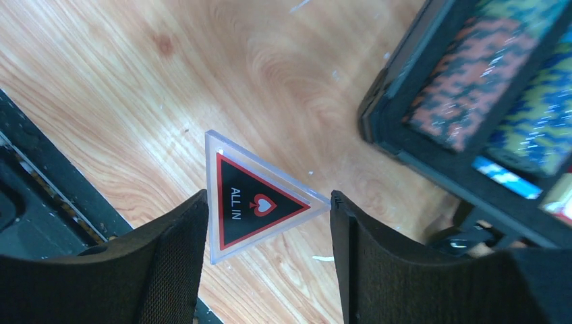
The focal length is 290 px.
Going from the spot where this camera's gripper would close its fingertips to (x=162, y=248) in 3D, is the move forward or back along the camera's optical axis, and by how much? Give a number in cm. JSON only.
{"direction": "back", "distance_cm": 6.2}

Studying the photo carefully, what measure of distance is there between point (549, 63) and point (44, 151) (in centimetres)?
34.8

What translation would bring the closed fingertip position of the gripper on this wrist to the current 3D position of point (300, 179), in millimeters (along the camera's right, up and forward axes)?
(19, 5, 77)

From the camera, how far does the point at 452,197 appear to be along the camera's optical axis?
0.229 metres

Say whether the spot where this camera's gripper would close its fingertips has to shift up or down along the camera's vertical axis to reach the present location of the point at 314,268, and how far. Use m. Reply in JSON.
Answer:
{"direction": "down", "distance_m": 0.070}

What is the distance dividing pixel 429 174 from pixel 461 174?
20mm

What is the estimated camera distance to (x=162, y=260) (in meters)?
0.087

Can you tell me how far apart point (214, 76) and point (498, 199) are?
204 mm

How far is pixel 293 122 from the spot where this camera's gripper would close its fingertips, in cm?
8.6

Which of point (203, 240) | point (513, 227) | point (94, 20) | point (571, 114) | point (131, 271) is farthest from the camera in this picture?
point (94, 20)

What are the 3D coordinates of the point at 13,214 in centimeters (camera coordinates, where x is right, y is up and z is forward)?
(-21.1, -4.3, 22.5)

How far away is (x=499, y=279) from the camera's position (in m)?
0.038

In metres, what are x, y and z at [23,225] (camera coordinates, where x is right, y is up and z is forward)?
(-0.208, -0.052, 0.231)

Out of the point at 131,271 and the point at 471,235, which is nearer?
the point at 131,271

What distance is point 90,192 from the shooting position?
23.8cm

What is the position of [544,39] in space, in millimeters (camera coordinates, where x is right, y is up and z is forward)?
(143, 66, 158)

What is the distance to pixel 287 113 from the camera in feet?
0.714

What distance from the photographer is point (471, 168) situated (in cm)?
17.2

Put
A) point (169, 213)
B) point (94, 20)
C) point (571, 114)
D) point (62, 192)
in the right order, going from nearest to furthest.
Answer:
point (169, 213)
point (571, 114)
point (94, 20)
point (62, 192)

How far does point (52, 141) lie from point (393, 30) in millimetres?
268

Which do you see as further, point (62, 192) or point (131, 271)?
point (62, 192)

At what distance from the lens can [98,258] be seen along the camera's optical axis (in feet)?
0.205

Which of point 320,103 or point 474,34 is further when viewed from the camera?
point 320,103

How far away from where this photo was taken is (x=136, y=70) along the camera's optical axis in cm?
21.2

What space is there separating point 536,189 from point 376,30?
141 mm

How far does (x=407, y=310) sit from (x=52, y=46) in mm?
269

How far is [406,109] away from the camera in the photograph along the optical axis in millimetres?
169
